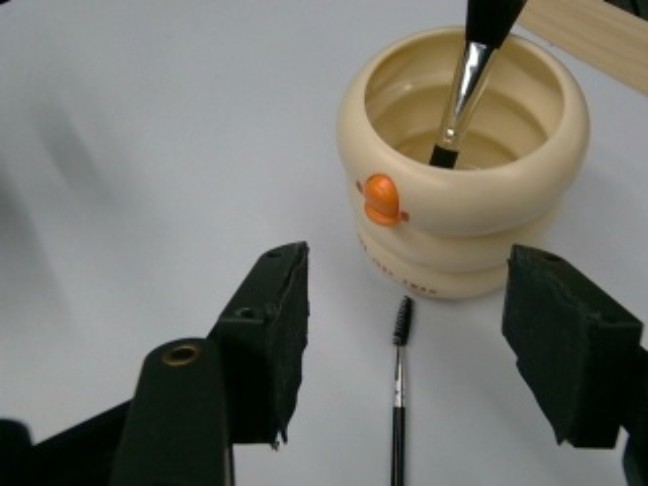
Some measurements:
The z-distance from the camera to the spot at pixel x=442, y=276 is 20.1 cm.
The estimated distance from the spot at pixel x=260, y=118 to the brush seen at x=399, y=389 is 20.9 cm.
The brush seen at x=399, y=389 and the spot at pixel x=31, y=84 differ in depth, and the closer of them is the brush seen at x=399, y=389.
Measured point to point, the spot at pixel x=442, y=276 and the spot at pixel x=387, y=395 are 6.4 cm apart.
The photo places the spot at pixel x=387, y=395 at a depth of 21.1 cm.
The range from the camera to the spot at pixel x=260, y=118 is 31.8 cm.
